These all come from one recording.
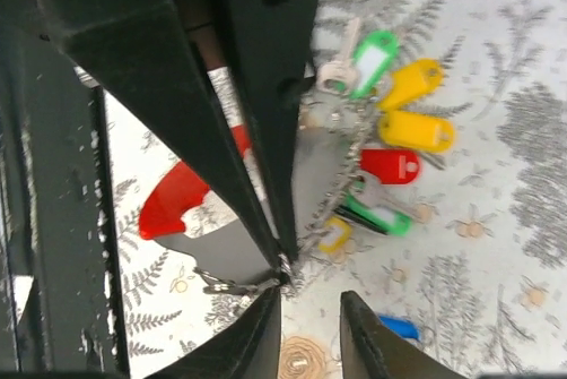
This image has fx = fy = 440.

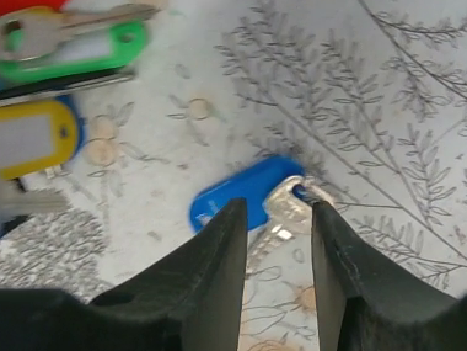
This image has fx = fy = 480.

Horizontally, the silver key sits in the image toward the left.
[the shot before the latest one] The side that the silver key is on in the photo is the right.
